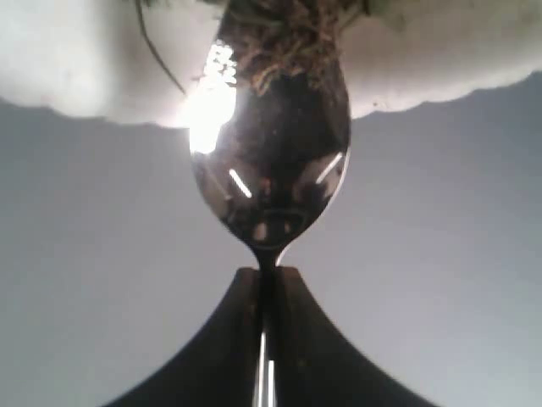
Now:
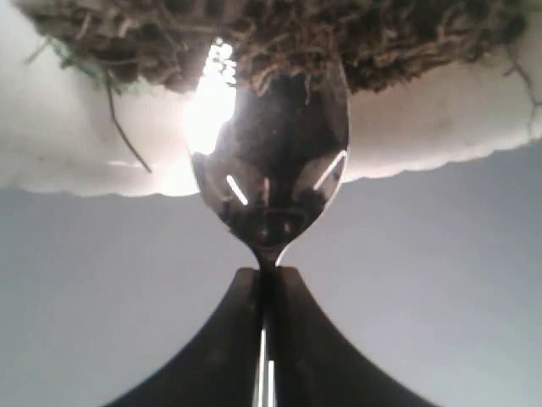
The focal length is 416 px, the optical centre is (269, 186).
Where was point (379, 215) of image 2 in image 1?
[402, 175]
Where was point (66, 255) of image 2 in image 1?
[84, 212]
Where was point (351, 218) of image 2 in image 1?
[373, 177]
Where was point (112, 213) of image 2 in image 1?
[128, 170]
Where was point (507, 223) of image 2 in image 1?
[538, 183]
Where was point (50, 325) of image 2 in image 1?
[70, 280]
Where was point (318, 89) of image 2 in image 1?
moved
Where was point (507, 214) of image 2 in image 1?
[539, 174]
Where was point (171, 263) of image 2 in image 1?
[188, 221]
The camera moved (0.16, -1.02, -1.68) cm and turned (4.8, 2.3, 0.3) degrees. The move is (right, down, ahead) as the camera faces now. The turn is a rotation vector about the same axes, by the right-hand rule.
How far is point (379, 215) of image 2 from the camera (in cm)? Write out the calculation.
Same point in image 1: (402, 175)
Lens distortion: small
Without the rotation = (402, 175) rotated by (-4.8, -2.3, -0.3) degrees = (384, 209)
Disparity in y = 209 - 215 = -6 px, too small to triangulate
Estimated depth ≈ 59.6 cm
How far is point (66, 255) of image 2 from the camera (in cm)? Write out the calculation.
Same point in image 1: (84, 212)
Lens distortion: small
Without the rotation = (84, 212) rotated by (-4.8, -2.3, -0.3) degrees = (62, 249)
Disparity in y = 249 - 255 = -6 px, too small to triangulate
Estimated depth ≈ 56.2 cm
